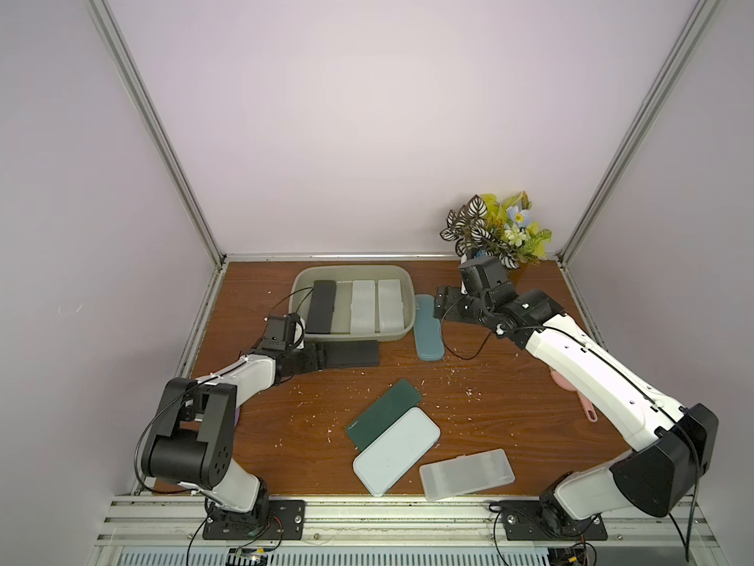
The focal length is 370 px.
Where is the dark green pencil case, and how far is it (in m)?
(394, 404), 0.898 m
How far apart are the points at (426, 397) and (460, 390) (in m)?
0.09
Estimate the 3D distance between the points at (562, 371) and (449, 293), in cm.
24.9
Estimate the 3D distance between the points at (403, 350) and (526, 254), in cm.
41.8
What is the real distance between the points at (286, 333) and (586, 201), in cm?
94.7
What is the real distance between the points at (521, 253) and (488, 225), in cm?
11.8
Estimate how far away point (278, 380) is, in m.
0.71
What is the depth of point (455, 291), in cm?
69.9
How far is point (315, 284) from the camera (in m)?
1.14
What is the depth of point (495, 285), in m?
0.57
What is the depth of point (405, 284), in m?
1.11
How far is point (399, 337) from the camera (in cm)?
101.3
